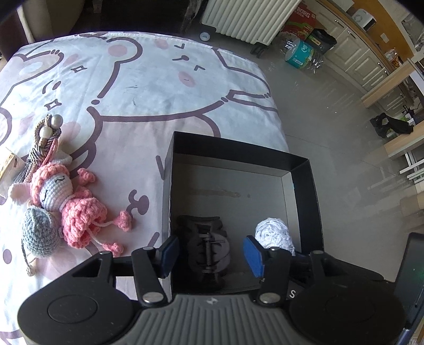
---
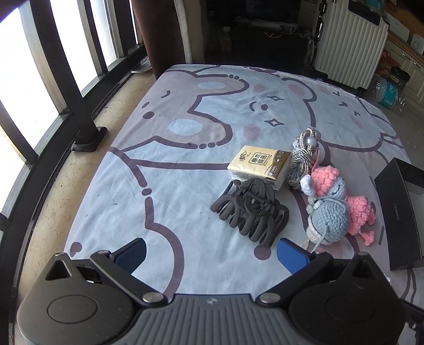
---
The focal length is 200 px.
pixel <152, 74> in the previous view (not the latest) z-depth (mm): 305
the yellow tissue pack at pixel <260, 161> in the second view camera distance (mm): 247
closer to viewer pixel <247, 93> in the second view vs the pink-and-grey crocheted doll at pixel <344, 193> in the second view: pink-and-grey crocheted doll at pixel <344, 193> in the second view
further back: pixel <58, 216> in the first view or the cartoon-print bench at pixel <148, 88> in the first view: cartoon-print bench at pixel <148, 88> in the first view
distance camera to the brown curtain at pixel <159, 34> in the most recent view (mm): 379
